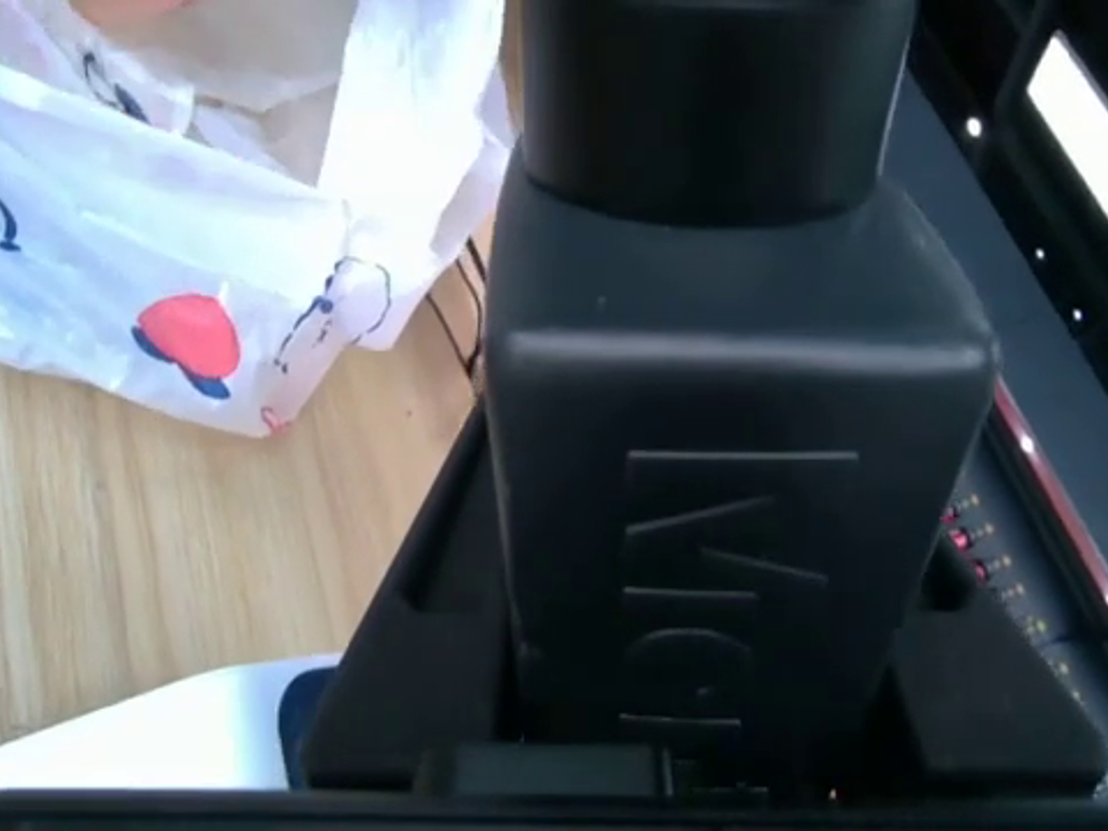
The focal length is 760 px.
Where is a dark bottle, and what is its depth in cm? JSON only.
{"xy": [742, 347], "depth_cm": 4.8}
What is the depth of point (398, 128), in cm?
31.9
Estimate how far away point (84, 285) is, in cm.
18.9
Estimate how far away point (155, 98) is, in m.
0.302
